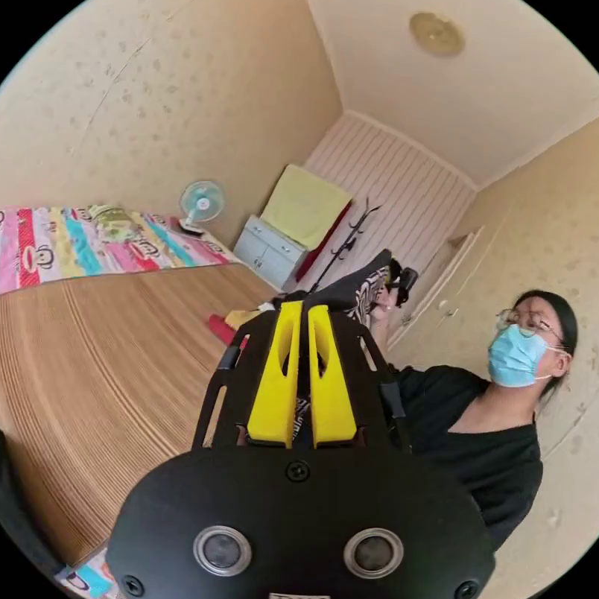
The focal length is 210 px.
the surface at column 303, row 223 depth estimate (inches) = 104
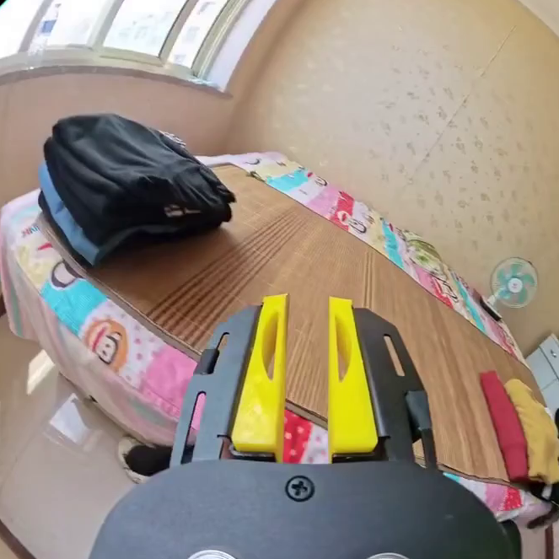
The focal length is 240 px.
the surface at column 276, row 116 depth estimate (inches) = 66
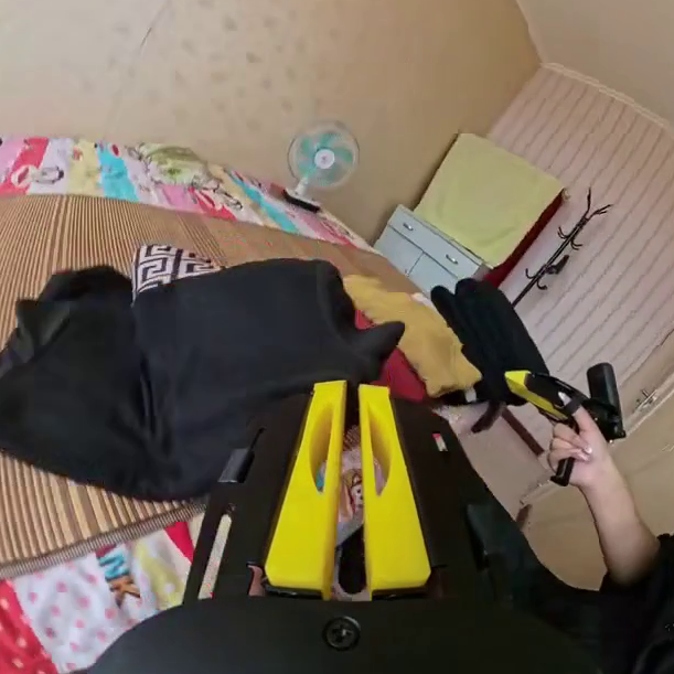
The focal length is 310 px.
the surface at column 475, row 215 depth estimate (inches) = 89
